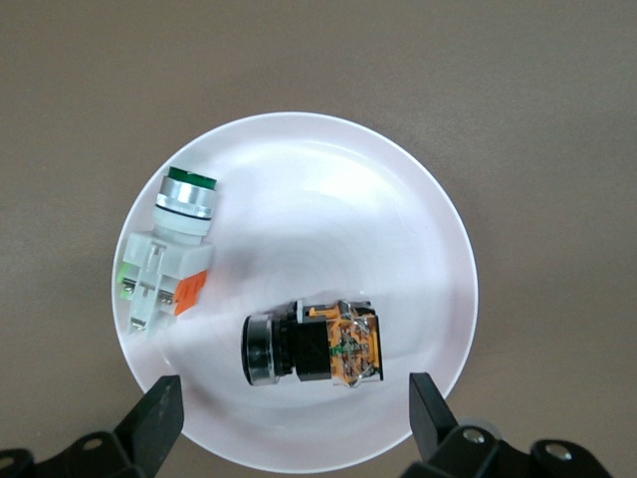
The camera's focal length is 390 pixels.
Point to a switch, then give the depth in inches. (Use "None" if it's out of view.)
column 314, row 347, 7.3 inches
